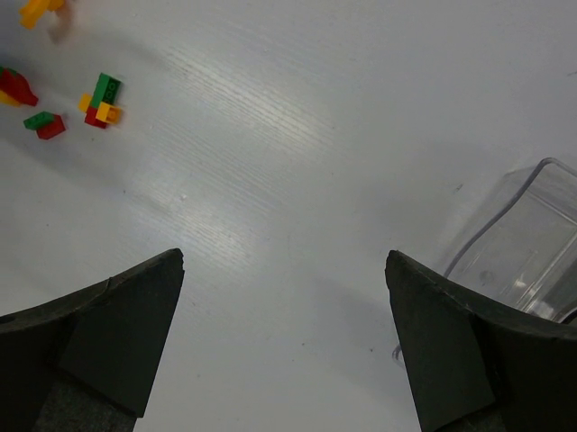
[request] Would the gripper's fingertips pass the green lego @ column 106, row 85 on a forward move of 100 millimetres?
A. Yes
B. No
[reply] B. No
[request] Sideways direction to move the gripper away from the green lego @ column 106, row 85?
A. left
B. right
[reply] B. right
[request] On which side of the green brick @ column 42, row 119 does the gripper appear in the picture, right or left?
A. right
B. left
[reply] A. right
